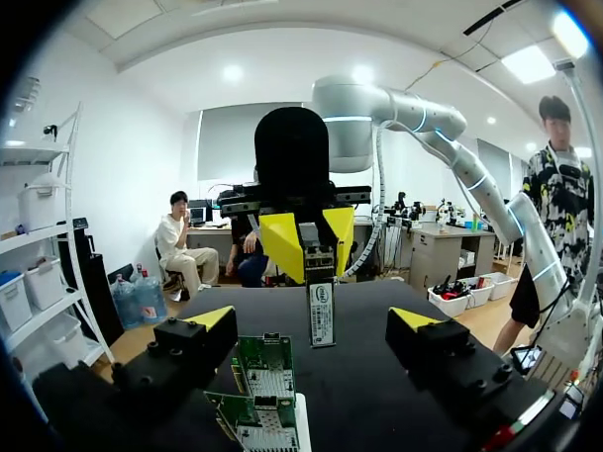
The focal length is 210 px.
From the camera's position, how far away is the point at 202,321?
0.259 ft

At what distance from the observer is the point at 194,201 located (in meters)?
2.789

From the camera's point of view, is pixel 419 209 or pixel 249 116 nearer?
pixel 419 209

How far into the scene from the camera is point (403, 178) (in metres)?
2.907

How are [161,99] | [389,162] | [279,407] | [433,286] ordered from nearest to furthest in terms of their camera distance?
[279,407], [433,286], [161,99], [389,162]

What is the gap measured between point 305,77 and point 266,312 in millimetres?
2599

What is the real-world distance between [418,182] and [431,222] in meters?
0.843

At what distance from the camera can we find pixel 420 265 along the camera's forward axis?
5.880 feet

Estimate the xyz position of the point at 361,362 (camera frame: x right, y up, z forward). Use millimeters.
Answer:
(105, -242, 300)

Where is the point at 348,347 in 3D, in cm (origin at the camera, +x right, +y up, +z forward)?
(8.8, -23.6, 34.7)

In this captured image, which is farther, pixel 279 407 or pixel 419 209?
pixel 419 209

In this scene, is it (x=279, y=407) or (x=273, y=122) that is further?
(x=273, y=122)

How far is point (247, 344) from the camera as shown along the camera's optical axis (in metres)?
0.176

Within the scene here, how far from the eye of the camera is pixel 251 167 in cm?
284.8

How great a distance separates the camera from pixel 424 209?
2.027 m

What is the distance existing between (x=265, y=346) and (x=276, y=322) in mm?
294

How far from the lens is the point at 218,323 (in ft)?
0.269

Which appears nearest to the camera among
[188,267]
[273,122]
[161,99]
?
[273,122]

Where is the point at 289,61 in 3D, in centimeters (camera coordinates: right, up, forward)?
(-15.0, 178.1, 173.5)

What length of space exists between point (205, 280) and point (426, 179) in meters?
3.489

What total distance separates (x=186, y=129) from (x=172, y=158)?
59.1 centimetres

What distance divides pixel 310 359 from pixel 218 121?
10.993 ft

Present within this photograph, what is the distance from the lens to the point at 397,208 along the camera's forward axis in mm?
2286
